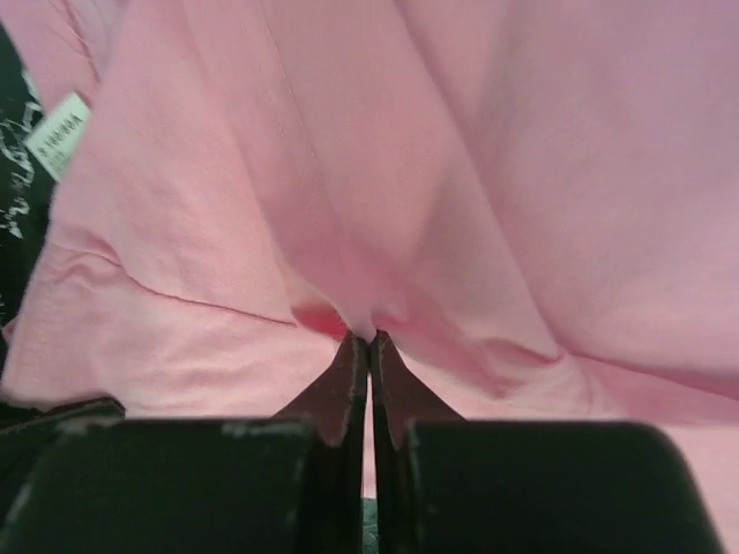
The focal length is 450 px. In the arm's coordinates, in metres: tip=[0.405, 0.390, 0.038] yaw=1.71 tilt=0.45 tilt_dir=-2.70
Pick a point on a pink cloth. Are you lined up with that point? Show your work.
Pink cloth: pixel (499, 179)
Spot straight below the gripper: (376, 314)
Error right in the image ≈ 0.039 m
Error up in the image ≈ 0.049 m
Image right, in the arm's axes = (cos(yaw), sin(yaw)) = (cos(1.71), sin(1.71)) = (-0.139, 0.990)
Image up, in the arm's axes = (-sin(yaw), cos(yaw)) = (-0.990, -0.139)
Move = error right × image right + error up × image up = 0.039 × (-0.139, 0.990) + 0.049 × (-0.990, -0.139) = (-0.054, 0.032) m
Target = tip + move = (0.405, 0.390) + (-0.054, 0.032) = (0.351, 0.422) m
Distance to move = √((-0.054)² + 0.032²) = 0.063 m
Lined up (within 0.02 m)? 0.063 ≥ 0.02, so no
